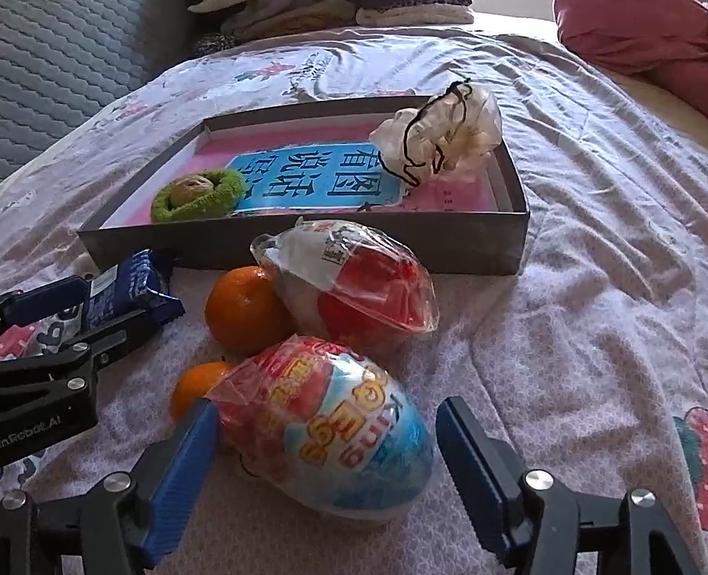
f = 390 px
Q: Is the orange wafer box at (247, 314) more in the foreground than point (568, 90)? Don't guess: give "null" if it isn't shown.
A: null
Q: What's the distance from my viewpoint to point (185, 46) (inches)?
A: 42.8in.
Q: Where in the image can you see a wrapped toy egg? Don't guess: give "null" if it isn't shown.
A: (335, 436)
